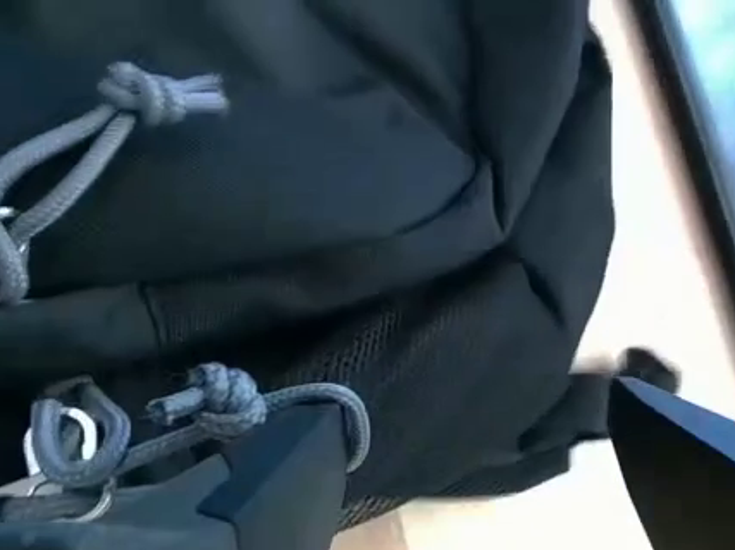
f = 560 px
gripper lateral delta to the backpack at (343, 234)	left 3.7 cm
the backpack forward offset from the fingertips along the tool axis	6.2 cm
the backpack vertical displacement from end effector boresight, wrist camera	up 2.0 cm
